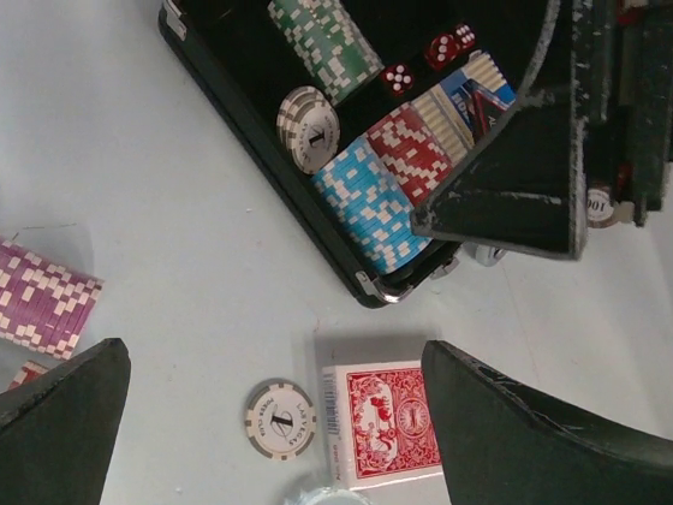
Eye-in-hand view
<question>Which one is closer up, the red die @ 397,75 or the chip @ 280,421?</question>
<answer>The chip is closer.</answer>
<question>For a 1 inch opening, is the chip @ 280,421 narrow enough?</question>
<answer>No</answer>
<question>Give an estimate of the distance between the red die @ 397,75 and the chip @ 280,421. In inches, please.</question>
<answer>They're about 8.8 inches apart.</answer>
